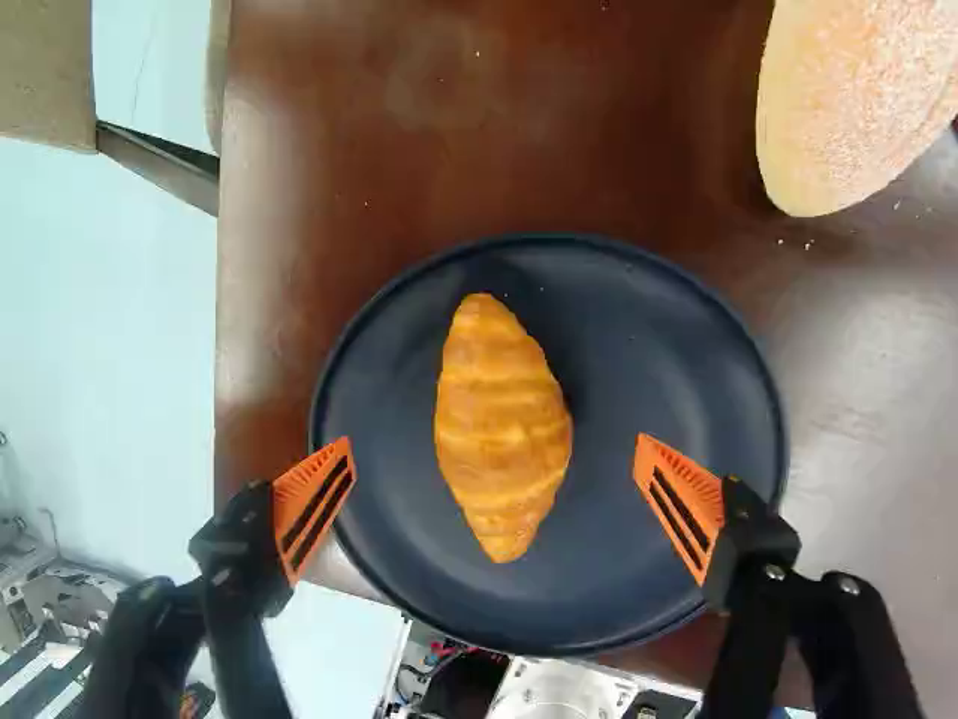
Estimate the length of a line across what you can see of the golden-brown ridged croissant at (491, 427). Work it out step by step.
Real size ≈ 6.4 cm
Opposite edges: (434, 427), (571, 427)
Apparent size = 571 - 434 = 137 px
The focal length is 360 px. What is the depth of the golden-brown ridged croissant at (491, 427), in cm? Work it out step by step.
Distance = focal length · real size / apparent size = 360 · 6.4 / 137 = 16.8 cm
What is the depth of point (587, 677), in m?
0.512
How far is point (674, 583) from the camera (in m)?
0.214
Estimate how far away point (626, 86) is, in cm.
15.7
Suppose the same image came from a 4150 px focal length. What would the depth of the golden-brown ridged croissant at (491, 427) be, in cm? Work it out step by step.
Distance = focal length · real size / apparent size = 4150 · 6.4 / 137 = 193.9 cm
